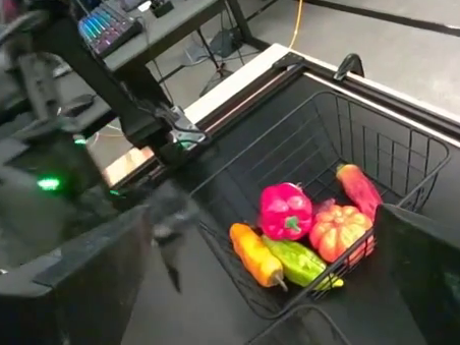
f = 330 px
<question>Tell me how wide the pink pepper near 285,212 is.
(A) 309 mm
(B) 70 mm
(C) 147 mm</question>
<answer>(B) 70 mm</answer>
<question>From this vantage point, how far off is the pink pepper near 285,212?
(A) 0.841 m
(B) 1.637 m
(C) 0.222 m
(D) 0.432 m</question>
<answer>(D) 0.432 m</answer>
